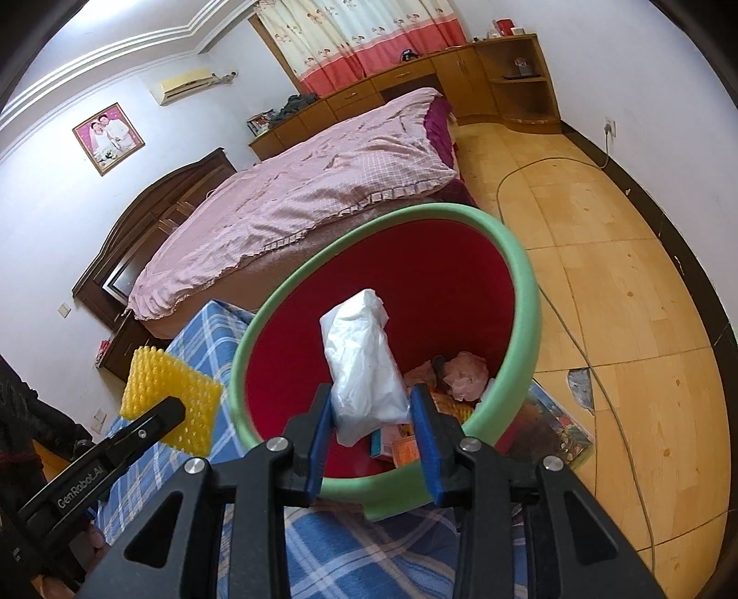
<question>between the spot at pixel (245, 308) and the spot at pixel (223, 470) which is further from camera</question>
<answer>the spot at pixel (245, 308)</answer>
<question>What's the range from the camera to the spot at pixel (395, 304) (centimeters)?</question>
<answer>about 32.8 cm</answer>
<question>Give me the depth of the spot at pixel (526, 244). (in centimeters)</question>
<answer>about 93.2 cm</answer>
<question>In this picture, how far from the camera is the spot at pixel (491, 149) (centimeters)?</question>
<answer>about 154.9 cm</answer>
